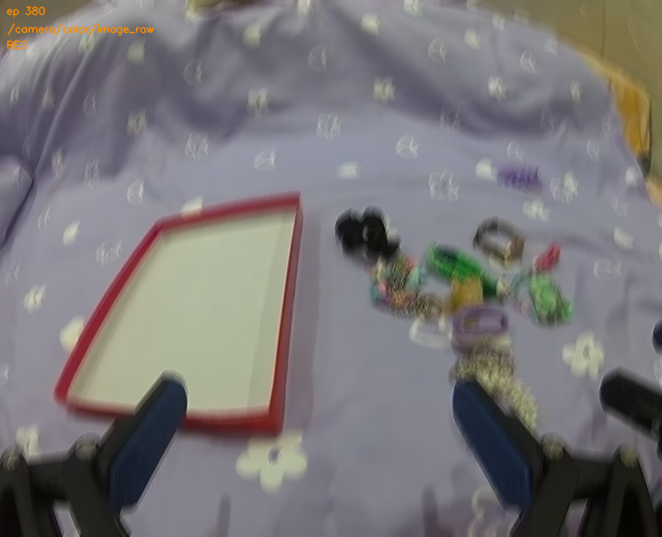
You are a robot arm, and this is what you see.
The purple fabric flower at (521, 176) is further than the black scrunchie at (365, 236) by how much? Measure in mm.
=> Around 82 millimetres.
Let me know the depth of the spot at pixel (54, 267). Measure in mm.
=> Around 358 millimetres.
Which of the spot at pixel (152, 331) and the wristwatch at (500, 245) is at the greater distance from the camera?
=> The wristwatch at (500, 245).
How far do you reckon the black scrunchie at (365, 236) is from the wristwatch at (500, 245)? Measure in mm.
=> Around 157 millimetres.
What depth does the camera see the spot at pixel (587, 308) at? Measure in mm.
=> Around 233 millimetres.
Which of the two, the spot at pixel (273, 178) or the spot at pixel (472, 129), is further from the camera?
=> The spot at pixel (472, 129).
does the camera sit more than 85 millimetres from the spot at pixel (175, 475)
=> Yep.
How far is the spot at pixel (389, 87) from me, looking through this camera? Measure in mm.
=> Around 552 millimetres.
